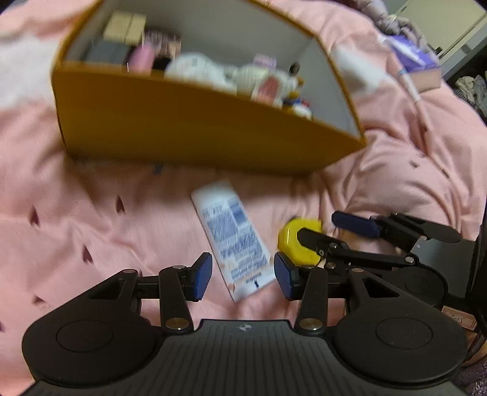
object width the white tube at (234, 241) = 46mm
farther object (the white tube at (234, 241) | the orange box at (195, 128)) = the white tube
